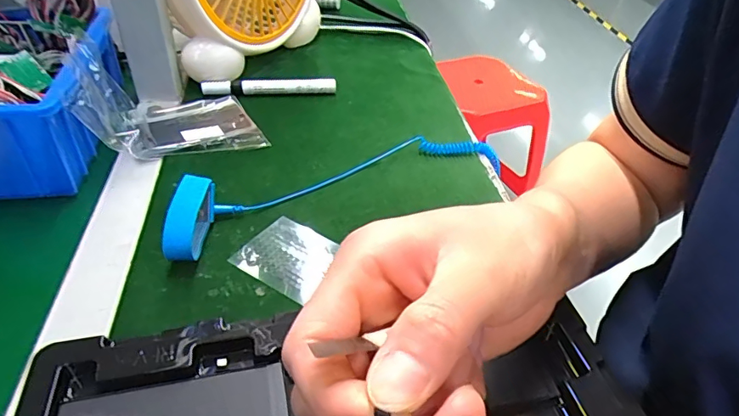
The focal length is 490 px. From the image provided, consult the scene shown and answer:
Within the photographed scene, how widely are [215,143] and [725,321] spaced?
39.0cm

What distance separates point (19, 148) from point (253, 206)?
173 mm

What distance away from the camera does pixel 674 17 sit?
0.273 m

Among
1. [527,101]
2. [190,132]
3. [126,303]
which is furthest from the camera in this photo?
[527,101]

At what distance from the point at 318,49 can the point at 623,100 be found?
0.409 meters

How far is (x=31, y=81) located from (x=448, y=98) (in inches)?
15.48

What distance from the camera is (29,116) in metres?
0.339

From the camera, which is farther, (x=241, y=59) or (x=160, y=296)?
(x=241, y=59)

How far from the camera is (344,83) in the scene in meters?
0.561

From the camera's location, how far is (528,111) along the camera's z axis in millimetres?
1199

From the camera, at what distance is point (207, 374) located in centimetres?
23.8

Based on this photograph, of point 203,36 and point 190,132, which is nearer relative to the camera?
point 190,132

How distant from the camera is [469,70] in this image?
1.253 metres

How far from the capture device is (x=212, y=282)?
1.101ft

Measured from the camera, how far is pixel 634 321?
0.978 feet

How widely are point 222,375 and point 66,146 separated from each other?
0.814 ft

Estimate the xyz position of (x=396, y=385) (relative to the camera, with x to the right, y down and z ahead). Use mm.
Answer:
(7, 48, 133)

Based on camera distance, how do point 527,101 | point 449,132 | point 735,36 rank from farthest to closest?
1. point 527,101
2. point 449,132
3. point 735,36

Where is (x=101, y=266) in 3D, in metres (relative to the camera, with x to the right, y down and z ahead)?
(-0.185, 0.040, 0.339)

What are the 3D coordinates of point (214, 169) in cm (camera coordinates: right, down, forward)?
(-13.4, -3.3, 42.3)

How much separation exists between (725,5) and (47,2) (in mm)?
535

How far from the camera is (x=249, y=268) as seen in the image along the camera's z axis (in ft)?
1.132

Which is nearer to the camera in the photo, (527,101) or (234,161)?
(234,161)
